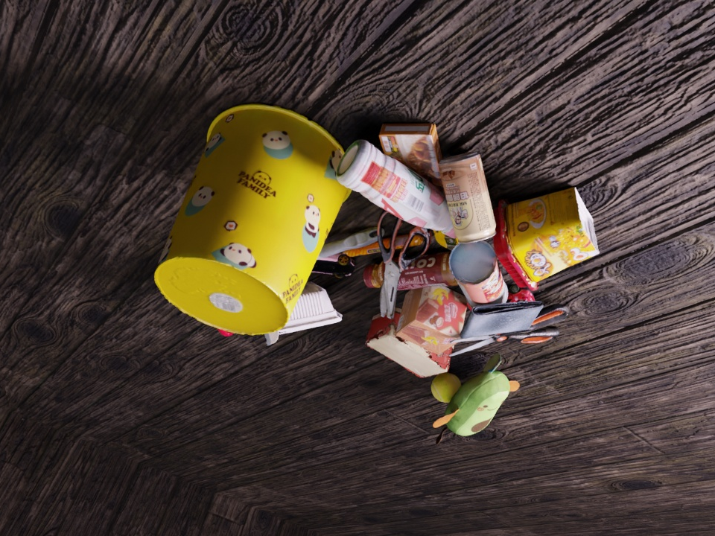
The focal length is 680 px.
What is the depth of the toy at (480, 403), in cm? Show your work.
Edge pixels: (434, 421), (518, 388)
True size across the line of sight ≈ 18.8 cm
Apparent size = sqrt((518 - 434)^2 + (421 - 388)^2) = 90 px
Depth = focal length * true size / apparent size = 680 * 18.8 / 90 = 142.0 cm
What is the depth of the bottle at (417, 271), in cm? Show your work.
Edge pixels: (363, 277), (450, 269)
True size across the line of sight ≈ 14.8 cm
Apparent size = sqrt((450 - 363)^2 + (277 - 269)^2) = 87 px
Depth = focal length * true size / apparent size = 680 * 14.8 / 87 = 115.7 cm
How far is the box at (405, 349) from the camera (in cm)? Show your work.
Edge pixels: (370, 323), (448, 369)
True size across the line of sight ≈ 17.9 cm
Apparent size = sqrt((448 - 370)^2 + (369 - 323)^2) = 91 px
Depth = focal length * true size / apparent size = 680 * 17.9 / 91 = 133.8 cm
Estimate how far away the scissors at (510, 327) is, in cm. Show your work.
Edge pixels: (461, 330), (568, 314)
True size across the line of sight ≈ 19.2 cm
Apparent size = sqrt((568 - 461)^2 + (330 - 314)^2) = 108 px
Depth = focal length * true size / apparent size = 680 * 19.2 / 108 = 120.9 cm
